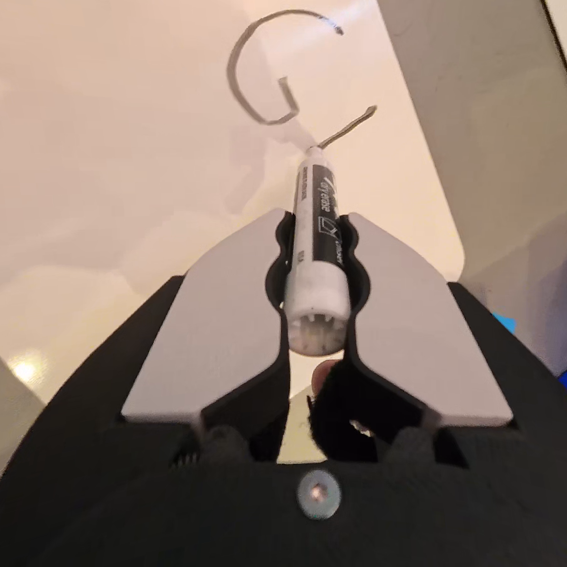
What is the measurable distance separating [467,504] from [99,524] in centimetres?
4.8

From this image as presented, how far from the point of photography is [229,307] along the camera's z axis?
8.8 cm

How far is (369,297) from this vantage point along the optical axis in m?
0.089

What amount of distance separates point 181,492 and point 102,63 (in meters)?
0.162

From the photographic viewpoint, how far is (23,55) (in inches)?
5.56

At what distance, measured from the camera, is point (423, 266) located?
9.7 cm

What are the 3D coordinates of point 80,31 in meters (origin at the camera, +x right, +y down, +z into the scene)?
(-0.079, -0.101, 0.143)

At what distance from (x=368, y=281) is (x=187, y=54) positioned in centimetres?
13.3

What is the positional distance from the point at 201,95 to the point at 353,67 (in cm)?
7.8

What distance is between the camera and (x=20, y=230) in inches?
6.32

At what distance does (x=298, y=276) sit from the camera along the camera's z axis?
0.320 ft

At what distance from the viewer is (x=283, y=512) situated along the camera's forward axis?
5.2 cm

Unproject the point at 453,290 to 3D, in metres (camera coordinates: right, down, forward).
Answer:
(0.043, 0.001, 0.088)

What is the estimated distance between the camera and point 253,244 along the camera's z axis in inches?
4.24

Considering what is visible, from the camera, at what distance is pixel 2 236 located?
160 mm

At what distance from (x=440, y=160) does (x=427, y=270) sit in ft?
0.450

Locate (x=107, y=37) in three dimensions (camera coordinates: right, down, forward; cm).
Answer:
(-7.0, -10.1, 14.5)
